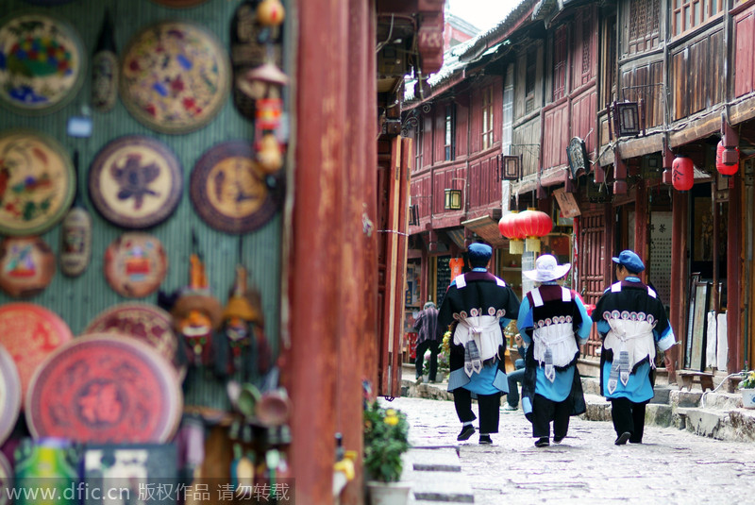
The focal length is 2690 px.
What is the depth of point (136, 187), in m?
8.252
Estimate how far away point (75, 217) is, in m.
8.250
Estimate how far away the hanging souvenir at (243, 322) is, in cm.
825.0
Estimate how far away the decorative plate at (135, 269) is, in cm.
830.0
